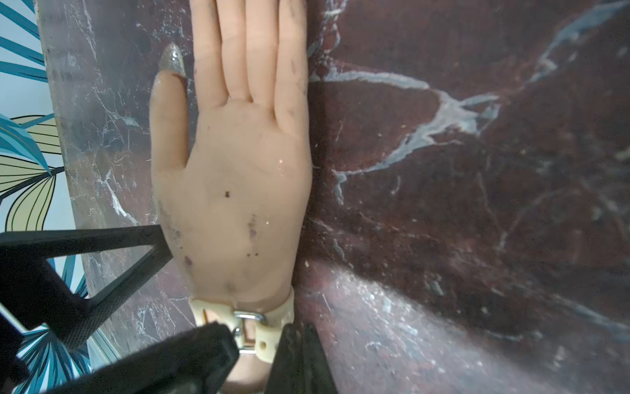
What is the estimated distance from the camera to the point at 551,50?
7.4 cm

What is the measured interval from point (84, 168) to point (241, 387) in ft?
1.273

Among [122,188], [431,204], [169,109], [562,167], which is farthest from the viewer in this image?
[122,188]

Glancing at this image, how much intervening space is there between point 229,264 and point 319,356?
0.050 metres

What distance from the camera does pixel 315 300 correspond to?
0.447 ft

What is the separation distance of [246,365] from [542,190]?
0.419 ft

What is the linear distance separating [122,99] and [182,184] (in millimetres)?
187

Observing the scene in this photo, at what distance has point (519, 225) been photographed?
0.278 ft

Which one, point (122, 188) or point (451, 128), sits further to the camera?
point (122, 188)

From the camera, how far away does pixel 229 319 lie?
10.2 cm

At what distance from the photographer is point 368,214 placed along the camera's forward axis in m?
0.112

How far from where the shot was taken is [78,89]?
28.6cm

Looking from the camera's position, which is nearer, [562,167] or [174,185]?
[562,167]

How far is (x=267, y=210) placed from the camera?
0.100 m

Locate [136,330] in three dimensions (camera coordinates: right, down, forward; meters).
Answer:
(-0.243, 0.170, 0.312)

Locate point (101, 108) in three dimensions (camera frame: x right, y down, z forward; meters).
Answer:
(-0.241, -0.093, 0.256)

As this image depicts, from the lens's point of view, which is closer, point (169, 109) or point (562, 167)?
point (562, 167)

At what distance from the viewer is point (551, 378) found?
8.7 centimetres

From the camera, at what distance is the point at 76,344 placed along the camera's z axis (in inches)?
4.88

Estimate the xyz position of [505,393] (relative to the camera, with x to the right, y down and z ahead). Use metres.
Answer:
(0.070, 0.068, 0.095)

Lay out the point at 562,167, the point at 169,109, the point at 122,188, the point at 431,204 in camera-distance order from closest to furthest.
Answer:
the point at 562,167 → the point at 431,204 → the point at 169,109 → the point at 122,188

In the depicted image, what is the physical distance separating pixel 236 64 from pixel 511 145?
0.363 ft

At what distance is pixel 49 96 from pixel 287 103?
57.6cm
